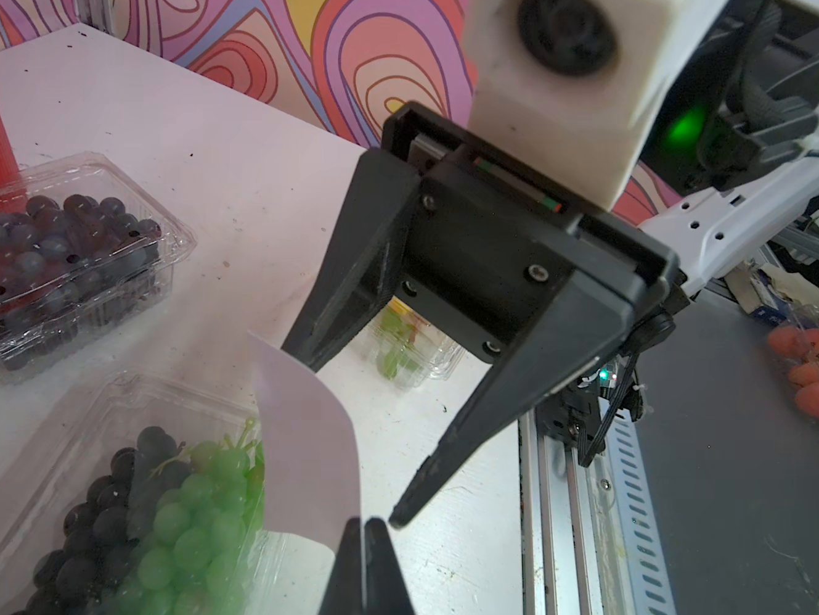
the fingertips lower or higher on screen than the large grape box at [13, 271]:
lower
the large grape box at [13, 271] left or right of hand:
left
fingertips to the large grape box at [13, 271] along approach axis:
18.7 cm
